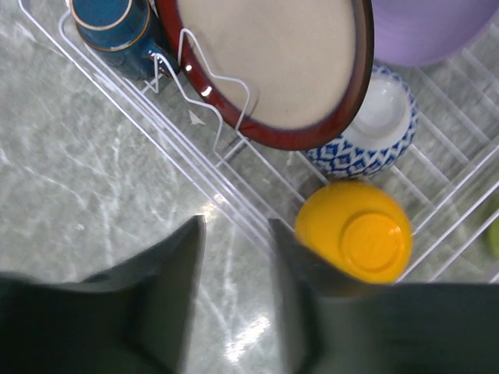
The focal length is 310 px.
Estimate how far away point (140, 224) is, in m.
0.339
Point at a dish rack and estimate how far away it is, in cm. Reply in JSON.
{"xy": [444, 182], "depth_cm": 33.1}
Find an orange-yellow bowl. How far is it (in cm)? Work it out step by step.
Location: (351, 222)
Edge pixels: (311, 196), (408, 261)
Span in pixels = sqrt((408 - 311)^2 + (261 - 196)^2) = 117 px
Real span ≈ 10.1 cm
Distance = focal length * real span / span in pixels = 310 * 10.1 / 117 = 26.8 cm
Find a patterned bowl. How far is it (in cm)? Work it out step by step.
Location: (378, 136)
Edge pixels: (336, 176), (408, 85)
Span in pixels = sqrt((408 - 336)^2 + (176 - 85)^2) = 116 px
Real span ≈ 10.4 cm
Distance = focal length * real span / span in pixels = 310 * 10.4 / 116 = 27.8 cm
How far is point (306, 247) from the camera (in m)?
0.104
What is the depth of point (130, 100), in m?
0.339
